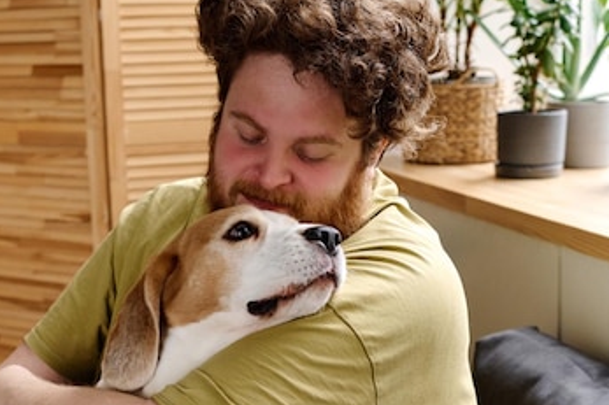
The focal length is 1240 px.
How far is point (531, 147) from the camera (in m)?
2.604
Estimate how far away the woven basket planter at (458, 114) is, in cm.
291.8
